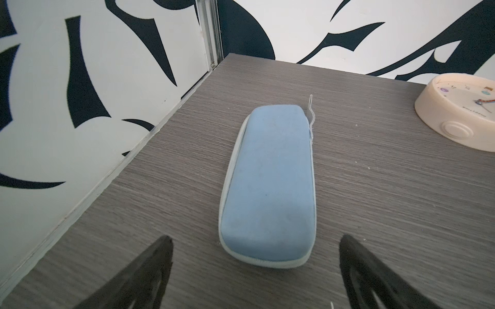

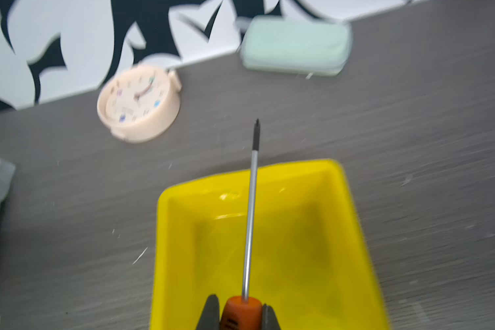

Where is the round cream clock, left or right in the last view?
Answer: Left
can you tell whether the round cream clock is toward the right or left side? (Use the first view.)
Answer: Right
